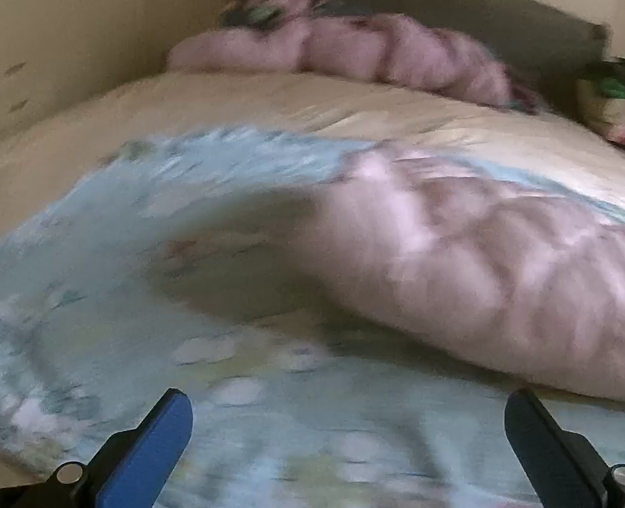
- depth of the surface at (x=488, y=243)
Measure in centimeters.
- 25.7 centimeters.
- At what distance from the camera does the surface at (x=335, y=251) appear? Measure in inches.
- 8.8 inches.
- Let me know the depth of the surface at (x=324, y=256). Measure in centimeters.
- 22.6 centimeters.
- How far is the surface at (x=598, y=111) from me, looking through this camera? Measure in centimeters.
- 138.7 centimeters.
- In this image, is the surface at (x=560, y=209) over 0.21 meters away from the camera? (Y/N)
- Y.
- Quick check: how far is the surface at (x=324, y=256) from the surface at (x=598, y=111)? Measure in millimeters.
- 1919 millimeters.
